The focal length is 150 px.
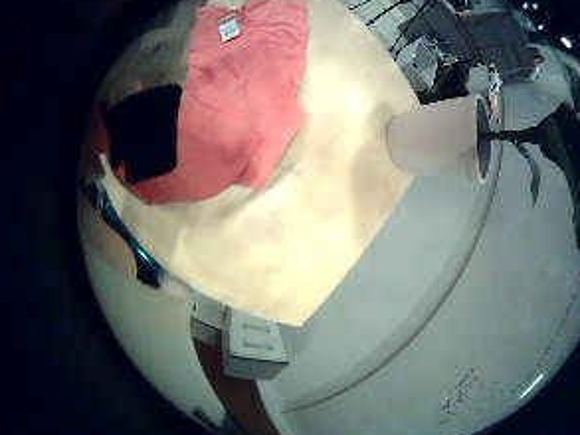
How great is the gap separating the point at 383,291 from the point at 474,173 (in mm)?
737

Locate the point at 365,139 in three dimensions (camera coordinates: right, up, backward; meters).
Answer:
(0.156, 0.173, -0.267)

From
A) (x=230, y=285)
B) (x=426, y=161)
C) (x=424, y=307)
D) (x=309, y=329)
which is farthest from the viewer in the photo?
(x=309, y=329)

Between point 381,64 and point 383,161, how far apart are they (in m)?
0.267

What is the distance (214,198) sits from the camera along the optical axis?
27.2 centimetres

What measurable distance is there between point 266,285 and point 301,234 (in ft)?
0.498

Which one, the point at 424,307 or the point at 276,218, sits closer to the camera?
the point at 276,218

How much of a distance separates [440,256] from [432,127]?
2.094 ft

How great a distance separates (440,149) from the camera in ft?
0.479

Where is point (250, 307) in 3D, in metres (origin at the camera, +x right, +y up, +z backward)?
(-0.113, -0.225, -0.364)

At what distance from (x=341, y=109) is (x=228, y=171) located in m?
0.242

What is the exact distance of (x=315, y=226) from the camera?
1.044 ft

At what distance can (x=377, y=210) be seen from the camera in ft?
1.083

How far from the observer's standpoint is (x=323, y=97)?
23.0cm

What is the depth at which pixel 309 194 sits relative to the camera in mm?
294

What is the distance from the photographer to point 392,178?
1.012 ft

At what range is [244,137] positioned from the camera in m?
0.210

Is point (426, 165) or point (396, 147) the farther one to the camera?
point (396, 147)

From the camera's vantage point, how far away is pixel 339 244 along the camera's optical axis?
0.343m

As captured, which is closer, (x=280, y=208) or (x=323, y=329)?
(x=280, y=208)

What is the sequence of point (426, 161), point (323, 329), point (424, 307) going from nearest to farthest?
point (426, 161)
point (424, 307)
point (323, 329)

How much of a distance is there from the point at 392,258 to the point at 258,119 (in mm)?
858

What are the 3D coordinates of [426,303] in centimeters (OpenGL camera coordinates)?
(54.2, -41.9, -42.0)
